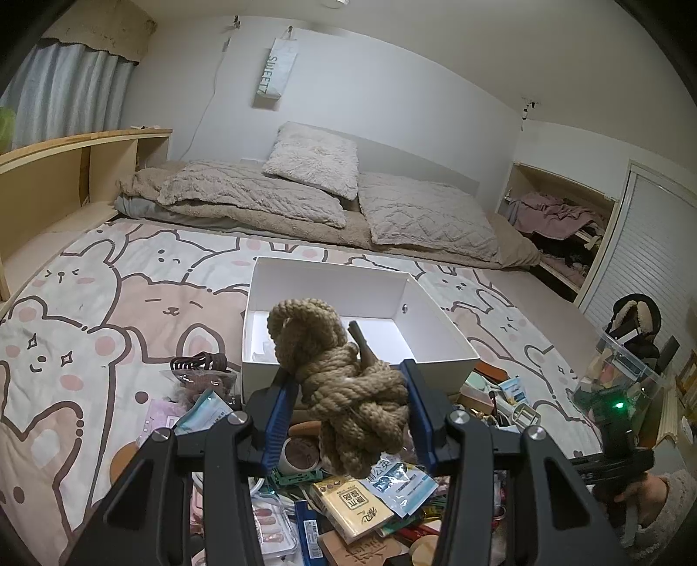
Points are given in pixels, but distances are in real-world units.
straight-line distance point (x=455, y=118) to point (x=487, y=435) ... 158.4 cm.
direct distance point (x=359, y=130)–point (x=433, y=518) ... 138.5 cm.
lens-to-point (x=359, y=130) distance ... 110.9 cm.
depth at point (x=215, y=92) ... 83.6 cm.
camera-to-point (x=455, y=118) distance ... 113.4 cm.
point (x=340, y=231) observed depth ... 91.8 cm.
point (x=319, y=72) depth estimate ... 89.8 cm.
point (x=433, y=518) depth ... 21.4 cm.
